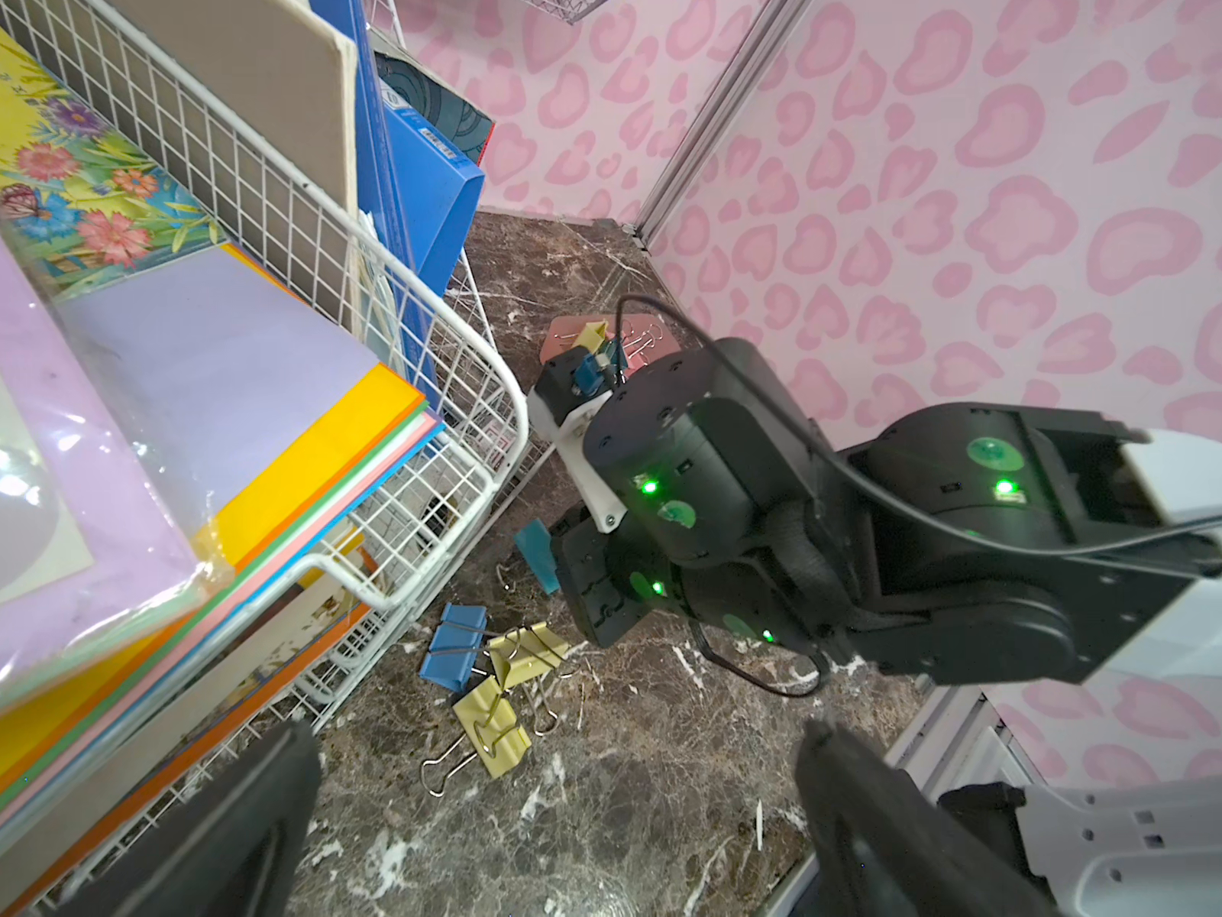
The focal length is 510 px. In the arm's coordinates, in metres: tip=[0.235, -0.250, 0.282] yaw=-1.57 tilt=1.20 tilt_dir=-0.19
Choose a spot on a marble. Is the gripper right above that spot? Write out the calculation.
Marble: at (617, 826)
Spot straight below the gripper: (344, 855)
Offset right in the image ≈ 0.176 m
Offset up in the image ≈ 0.019 m
Image right, in the arm's axes = (cos(yaw), sin(yaw)) = (cos(-1.57), sin(-1.57)) = (0.001, -1.000)
Image up, in the arm's axes = (-sin(yaw), cos(yaw)) = (1.000, 0.001)
Move = offset right * image right + offset up * image up = 0.176 * (0.001, -1.000) + 0.019 * (1.000, 0.001) = (0.019, -0.176) m
New position = tip + move = (0.235, -0.250) + (0.019, -0.176) = (0.254, -0.426) m
Length of the move = sqrt(0.019^2 + (-0.176)^2) = 0.177 m
Lined up (within 0.02 m)? 0.177 >= 0.02, so no
